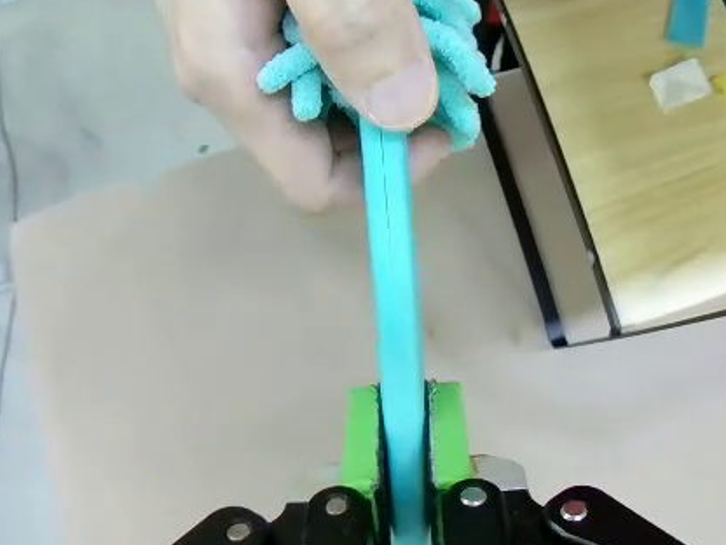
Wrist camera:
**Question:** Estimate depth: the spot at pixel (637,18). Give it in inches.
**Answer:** Estimated at 11.2 in.

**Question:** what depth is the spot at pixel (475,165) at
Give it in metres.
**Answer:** 0.448 m from the camera.

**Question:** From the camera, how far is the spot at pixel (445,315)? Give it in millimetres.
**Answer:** Close to 434 mm.

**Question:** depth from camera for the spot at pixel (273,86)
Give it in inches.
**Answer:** I'd say 5.2 in.

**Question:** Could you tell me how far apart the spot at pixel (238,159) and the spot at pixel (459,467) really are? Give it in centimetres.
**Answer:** That's roughly 38.8 cm.

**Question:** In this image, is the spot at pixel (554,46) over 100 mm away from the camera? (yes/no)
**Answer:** yes

